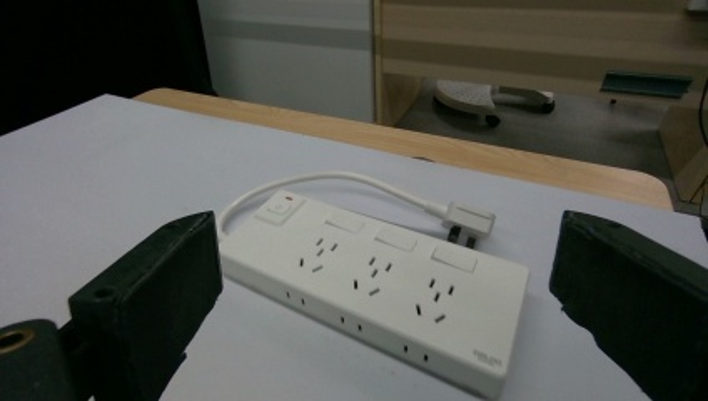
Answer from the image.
approx. length of the white power strip: 21.0 cm
the white power strip depth: 23.4 cm
